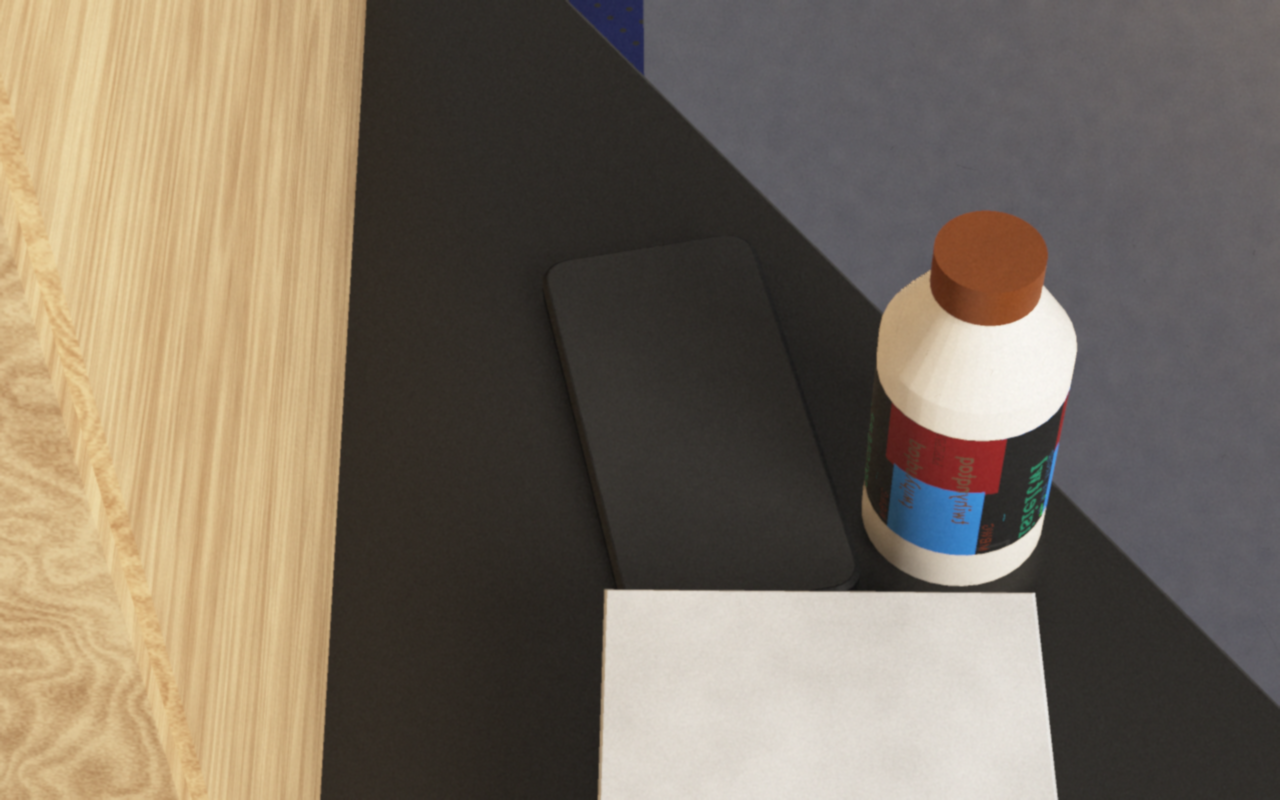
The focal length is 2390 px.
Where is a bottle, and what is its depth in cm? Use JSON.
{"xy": [968, 405], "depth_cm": 63.9}
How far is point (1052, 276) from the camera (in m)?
1.209
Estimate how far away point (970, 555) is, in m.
0.688
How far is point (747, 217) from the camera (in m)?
0.797
